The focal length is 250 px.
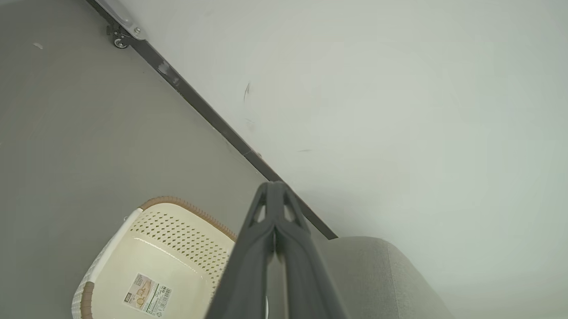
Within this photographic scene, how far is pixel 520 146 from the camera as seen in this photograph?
0.74 metres

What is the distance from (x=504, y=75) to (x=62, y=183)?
41.80 inches

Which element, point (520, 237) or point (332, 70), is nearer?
point (332, 70)

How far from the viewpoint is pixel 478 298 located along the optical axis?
1277 millimetres

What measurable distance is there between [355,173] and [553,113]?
22.75 inches

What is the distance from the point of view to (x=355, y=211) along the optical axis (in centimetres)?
104.8

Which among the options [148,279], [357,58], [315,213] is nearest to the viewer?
[148,279]

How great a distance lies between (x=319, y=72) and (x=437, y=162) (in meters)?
0.50

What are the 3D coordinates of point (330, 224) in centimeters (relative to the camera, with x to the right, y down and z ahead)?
(21.2, 29.6, 112.7)

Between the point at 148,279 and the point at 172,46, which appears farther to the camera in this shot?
the point at 172,46

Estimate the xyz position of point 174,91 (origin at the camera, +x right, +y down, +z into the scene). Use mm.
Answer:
(-357, -223, 811)

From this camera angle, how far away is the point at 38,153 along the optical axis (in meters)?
0.45

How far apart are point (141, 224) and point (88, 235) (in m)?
0.10

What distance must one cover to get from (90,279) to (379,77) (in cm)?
76.3

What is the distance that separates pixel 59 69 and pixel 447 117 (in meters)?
1.02

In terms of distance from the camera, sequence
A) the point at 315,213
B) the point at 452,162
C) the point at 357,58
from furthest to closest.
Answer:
the point at 315,213 > the point at 452,162 > the point at 357,58

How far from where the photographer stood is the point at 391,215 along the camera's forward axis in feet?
3.36

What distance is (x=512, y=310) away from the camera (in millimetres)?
1287

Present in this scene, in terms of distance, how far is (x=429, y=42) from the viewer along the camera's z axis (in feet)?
2.09

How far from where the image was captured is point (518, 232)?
95.5cm

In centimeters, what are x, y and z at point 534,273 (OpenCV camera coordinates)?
(115.8, 52.6, 108.2)

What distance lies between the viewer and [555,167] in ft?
2.49

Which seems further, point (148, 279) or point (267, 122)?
point (267, 122)
